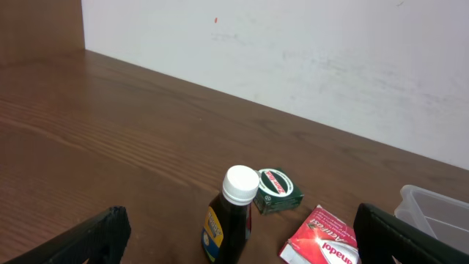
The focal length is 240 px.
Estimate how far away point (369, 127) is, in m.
0.583
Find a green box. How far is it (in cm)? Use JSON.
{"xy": [279, 196], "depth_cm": 31.5}
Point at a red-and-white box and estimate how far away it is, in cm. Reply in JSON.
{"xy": [321, 244], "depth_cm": 25.5}
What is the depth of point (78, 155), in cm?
32.8
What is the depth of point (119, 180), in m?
0.309
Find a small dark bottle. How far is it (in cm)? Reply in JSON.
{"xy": [227, 224], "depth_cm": 20.8}
